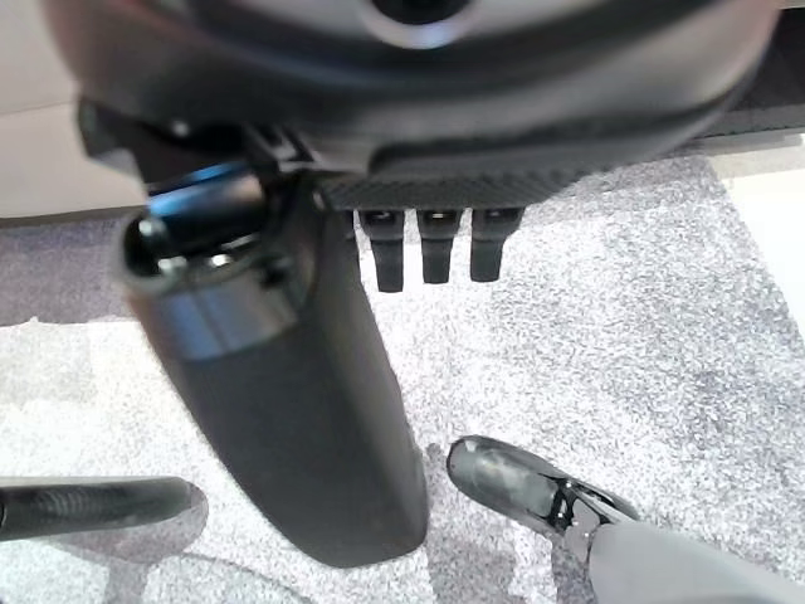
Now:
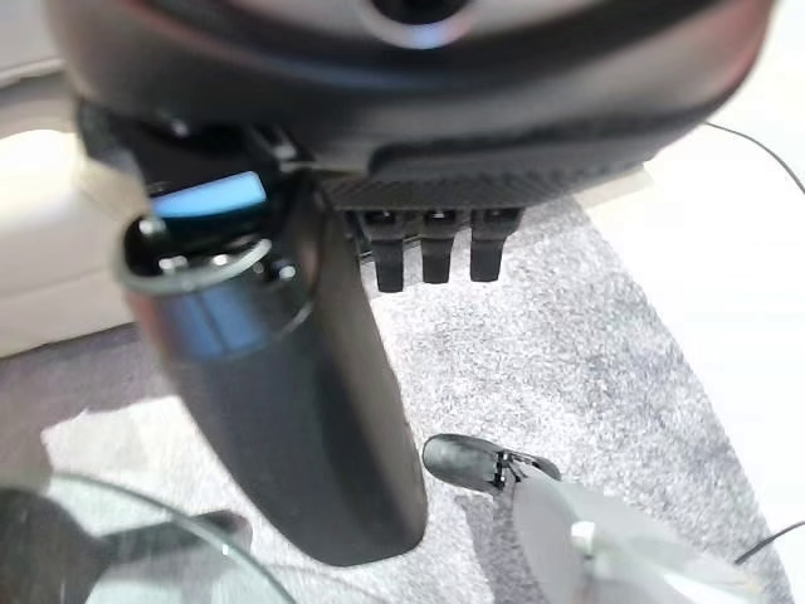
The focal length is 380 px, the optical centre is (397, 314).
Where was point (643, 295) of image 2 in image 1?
[784, 303]
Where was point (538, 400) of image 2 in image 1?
[619, 417]
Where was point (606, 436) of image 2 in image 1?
[706, 482]
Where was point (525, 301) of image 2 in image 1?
[620, 282]
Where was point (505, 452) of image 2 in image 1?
[566, 479]
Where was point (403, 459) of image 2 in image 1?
on the gripper
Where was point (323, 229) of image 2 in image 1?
on the gripper
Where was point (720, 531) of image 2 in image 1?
out of view
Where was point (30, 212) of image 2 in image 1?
out of view
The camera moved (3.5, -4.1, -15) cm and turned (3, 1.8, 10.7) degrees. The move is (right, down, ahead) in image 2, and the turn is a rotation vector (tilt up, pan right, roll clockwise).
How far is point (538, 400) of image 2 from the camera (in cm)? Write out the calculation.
Match in image 1: (619, 417)
Lens distortion: small
Corrected for the turn = (619, 417) rotated by (-3, -1.8, -10.7) degrees = (623, 394)
Disparity in x = 623 − 538 = 85 px
Pixels from centre = 623 − 397 = 226 px
Depth = (focal length × move right − pixels from centre × move ahead) ÷ disparity = (380 × 3.5 − 226 × (-15)) ÷ 85 = (1330 − (-3390)) ÷ 85 = 4720 ÷ 85 = 55.5 cm
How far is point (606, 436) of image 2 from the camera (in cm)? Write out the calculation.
Match in image 1: (706, 482)
Lens distortion: small
Corrected for the turn = (706, 482) rotated by (-3, -1.8, -10.7) degrees = (720, 442)
Disparity in x = 720 − 606 = 114 px
Pixels from centre = 720 − 397 = 323 px
Depth = (focal length × move right − pixels from centre × move ahead) ÷ disparity = (380 × 3.5 − 323 × (-15)) ÷ 114 = (1330 − (-4845)) ÷ 114 = 6175 ÷ 114 = 54.2 cm
